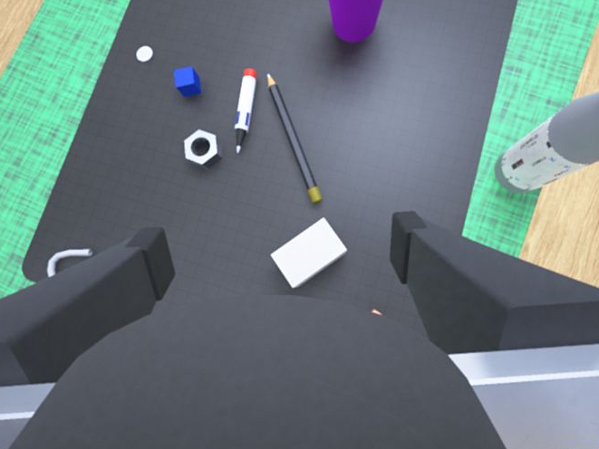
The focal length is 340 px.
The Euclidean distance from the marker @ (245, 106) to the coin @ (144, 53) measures 143 millimetres.
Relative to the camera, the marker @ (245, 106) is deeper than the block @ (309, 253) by 58 millimetres.
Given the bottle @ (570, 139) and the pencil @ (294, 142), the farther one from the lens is the pencil.
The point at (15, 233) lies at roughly 373 millimetres from the camera.
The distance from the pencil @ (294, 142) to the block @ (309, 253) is 119 millimetres.
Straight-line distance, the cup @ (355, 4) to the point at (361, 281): 253 millimetres.
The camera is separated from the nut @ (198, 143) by 356 millimetres.
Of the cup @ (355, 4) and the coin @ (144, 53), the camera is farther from the coin.
